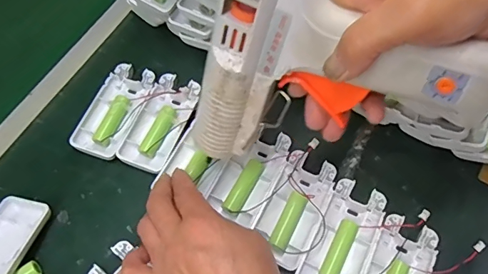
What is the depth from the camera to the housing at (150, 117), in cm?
39.7
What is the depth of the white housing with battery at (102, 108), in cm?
39.7
